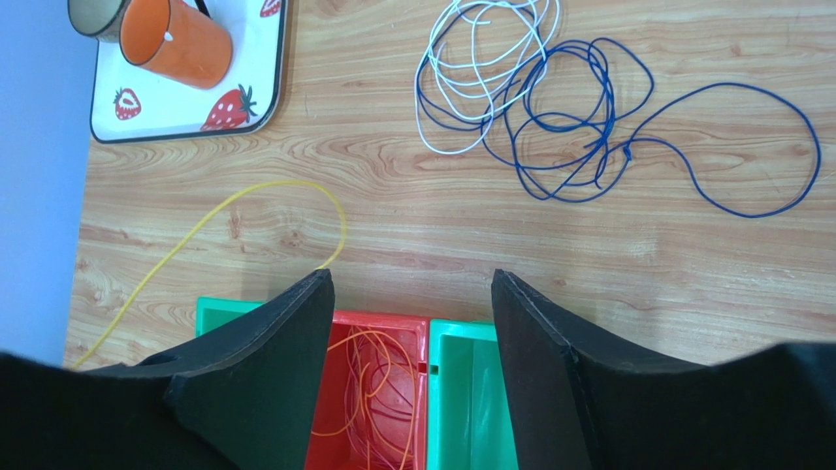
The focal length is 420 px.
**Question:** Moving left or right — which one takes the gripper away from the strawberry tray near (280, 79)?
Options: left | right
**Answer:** right

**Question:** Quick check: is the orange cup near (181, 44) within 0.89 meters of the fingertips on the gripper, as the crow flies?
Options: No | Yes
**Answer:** Yes

